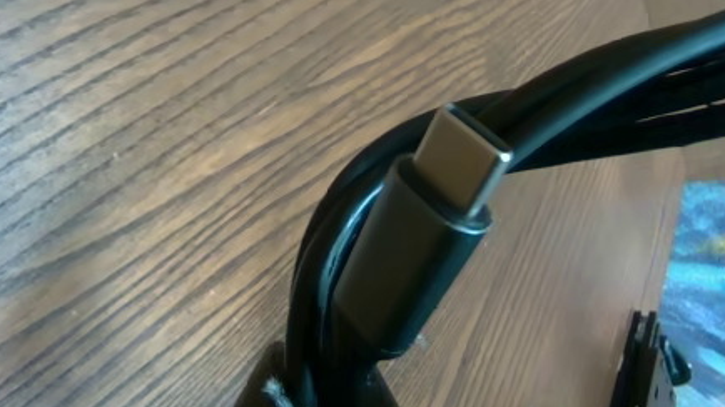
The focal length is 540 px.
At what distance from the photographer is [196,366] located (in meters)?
0.178

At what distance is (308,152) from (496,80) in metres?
0.199

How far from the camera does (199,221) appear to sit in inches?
7.26

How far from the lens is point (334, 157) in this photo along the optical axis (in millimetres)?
242

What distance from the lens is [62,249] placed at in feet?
0.486

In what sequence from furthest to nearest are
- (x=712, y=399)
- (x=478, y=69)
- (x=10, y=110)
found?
(x=712, y=399), (x=478, y=69), (x=10, y=110)

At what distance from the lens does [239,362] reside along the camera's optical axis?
19.2 cm

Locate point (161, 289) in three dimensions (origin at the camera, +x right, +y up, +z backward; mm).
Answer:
(-65, -27, -171)

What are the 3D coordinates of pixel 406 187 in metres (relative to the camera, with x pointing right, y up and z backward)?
(0.006, 0.002, -0.071)

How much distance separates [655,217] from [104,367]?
2.236 feet

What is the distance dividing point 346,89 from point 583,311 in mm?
314

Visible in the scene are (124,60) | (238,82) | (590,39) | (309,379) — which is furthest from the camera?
(590,39)

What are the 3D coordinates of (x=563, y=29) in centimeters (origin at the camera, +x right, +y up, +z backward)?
(18.2, 15.8, -49.6)

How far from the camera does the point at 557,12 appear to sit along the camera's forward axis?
0.488 m

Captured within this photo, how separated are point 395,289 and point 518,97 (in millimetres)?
33

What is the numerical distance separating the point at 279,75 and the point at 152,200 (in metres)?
0.078

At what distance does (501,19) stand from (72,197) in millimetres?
333

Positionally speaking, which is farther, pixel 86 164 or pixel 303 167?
pixel 303 167

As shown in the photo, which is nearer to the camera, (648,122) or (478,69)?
(648,122)

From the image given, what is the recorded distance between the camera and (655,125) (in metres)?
0.097

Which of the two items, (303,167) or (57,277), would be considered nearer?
(57,277)

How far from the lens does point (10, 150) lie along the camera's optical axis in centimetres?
14.0

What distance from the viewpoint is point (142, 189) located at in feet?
0.553
